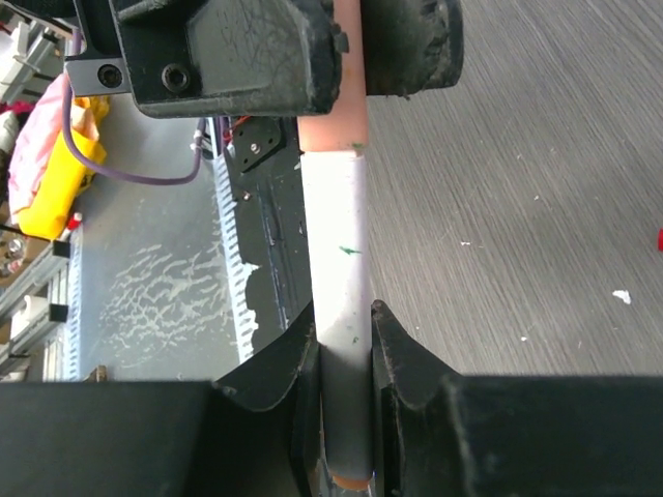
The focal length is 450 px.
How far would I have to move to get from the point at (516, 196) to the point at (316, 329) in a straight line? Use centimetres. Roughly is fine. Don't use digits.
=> twenty-four centimetres
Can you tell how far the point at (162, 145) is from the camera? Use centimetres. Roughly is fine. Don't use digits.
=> sixty-six centimetres
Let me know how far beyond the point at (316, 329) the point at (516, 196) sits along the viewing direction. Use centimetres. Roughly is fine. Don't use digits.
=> nineteen centimetres
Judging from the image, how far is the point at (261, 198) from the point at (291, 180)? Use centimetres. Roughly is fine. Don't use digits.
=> four centimetres
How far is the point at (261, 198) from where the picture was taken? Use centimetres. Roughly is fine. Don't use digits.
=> forty-eight centimetres
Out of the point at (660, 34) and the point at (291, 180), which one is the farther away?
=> the point at (291, 180)
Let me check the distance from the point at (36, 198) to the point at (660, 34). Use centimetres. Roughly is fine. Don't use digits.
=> eighty-four centimetres
